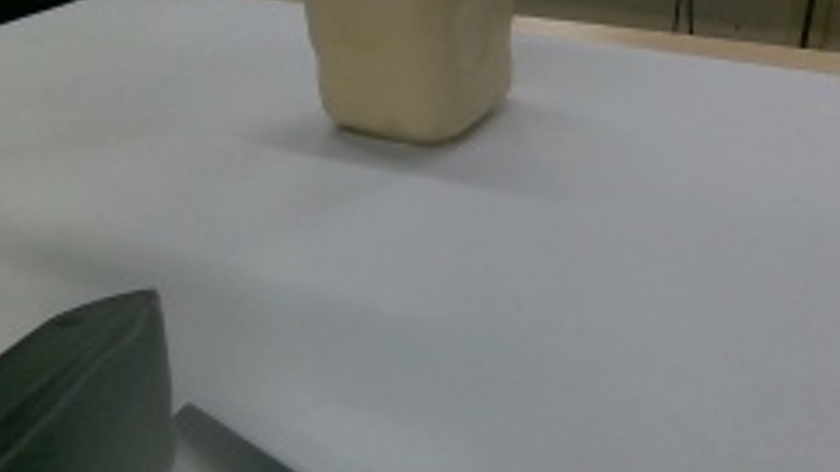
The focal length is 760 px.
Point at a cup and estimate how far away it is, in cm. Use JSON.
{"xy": [407, 5], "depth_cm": 32.2}
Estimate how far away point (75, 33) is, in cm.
56.5
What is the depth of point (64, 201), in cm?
34.0
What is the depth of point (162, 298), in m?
0.27
